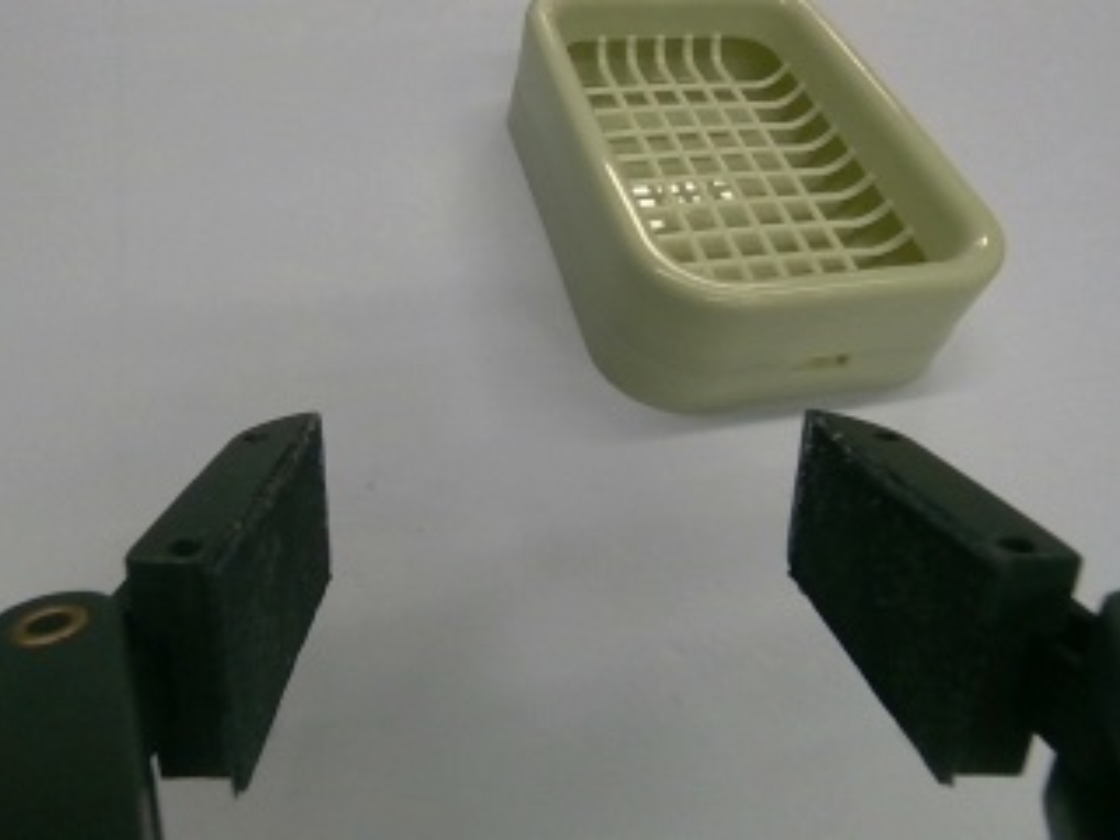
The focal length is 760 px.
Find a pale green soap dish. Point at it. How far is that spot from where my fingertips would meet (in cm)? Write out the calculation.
Where the fingertips would meet: pixel (548, 471), depth ≈ 11.4 cm
Pale green soap dish: pixel (775, 232), depth ≈ 17.9 cm
Ahead = object depth − fingertip depth = 17.9 − 11.4 = 6.5 cm
Right of the fingertips ≈ 5.9 cm
Down from the fingertips ≈ -5.2 cm
Total distance = √(ahead² + right² + down²) = √(6.5² + 5.9² + (-5.2)²) = 10.2 cm
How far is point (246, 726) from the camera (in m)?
0.07
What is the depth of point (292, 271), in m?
0.18
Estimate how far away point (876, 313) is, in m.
0.15
